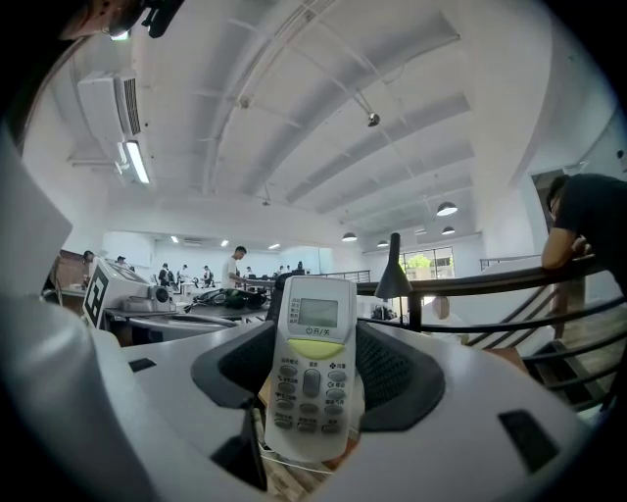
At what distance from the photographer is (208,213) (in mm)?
3465

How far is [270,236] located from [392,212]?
4420 millimetres

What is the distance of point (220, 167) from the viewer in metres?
2.78

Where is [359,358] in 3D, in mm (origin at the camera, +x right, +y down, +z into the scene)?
(28, 67, 79)

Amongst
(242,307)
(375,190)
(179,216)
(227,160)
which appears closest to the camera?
(242,307)

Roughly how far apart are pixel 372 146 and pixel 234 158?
9.910 ft

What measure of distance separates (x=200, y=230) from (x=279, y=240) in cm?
228.2

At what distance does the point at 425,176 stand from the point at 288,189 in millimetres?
3963

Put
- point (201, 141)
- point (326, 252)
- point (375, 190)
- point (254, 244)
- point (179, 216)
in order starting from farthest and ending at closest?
1. point (326, 252)
2. point (254, 244)
3. point (375, 190)
4. point (179, 216)
5. point (201, 141)

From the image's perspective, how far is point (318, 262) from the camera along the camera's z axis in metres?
5.70

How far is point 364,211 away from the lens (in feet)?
17.35

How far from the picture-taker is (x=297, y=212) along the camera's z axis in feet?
16.17

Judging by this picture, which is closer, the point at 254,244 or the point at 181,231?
the point at 181,231

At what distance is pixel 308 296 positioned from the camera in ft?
0.32

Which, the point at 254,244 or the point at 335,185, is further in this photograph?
the point at 254,244

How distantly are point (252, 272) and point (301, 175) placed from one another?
3.38 meters

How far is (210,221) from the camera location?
3.49m

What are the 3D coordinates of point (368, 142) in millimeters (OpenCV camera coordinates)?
(1203, -2405, 2748)

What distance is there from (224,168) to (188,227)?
181.8cm

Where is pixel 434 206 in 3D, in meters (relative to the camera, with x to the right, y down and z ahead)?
(4.194, -1.569, 4.242)

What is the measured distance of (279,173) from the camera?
11.259 ft

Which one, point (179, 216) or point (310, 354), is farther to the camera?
point (179, 216)

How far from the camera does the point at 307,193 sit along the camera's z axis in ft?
13.88
